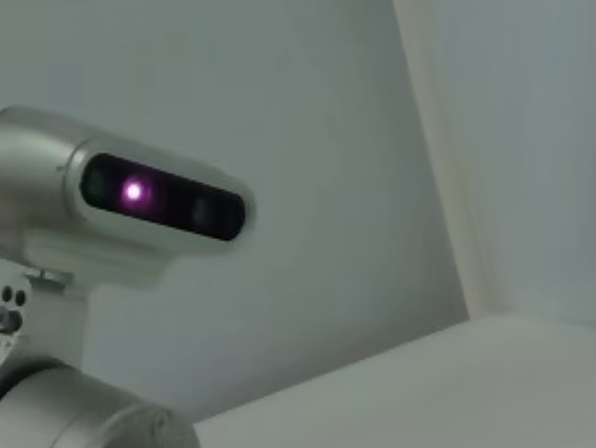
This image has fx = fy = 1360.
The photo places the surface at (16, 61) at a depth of 80.4cm.
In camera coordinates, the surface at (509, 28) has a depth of 83.5cm.
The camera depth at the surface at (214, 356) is 89.5cm.
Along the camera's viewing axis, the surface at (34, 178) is 43.6cm out.
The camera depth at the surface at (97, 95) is 83.1cm.
